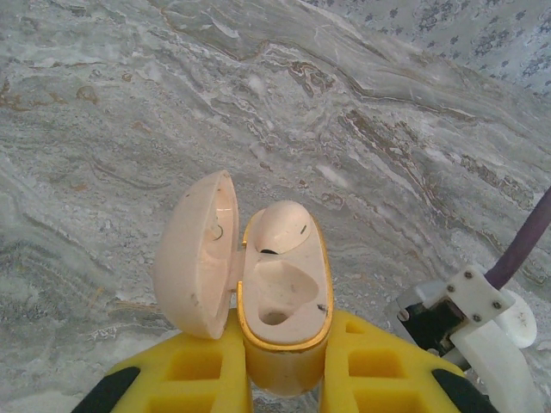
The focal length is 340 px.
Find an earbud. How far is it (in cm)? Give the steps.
Location: (286, 223)
Endpoints: (257, 227), (311, 227)
Apparent size = 311 - 257 = 54 px
Actual size ~ 1.4 cm
Depth = focal length * actual size / apparent size = 340 * 1.4 / 54 = 8.8 cm
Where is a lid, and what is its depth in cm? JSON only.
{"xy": [192, 266], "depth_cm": 6.7}
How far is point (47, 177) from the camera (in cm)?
20.3
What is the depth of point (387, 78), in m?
0.416
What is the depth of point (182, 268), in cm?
6.7
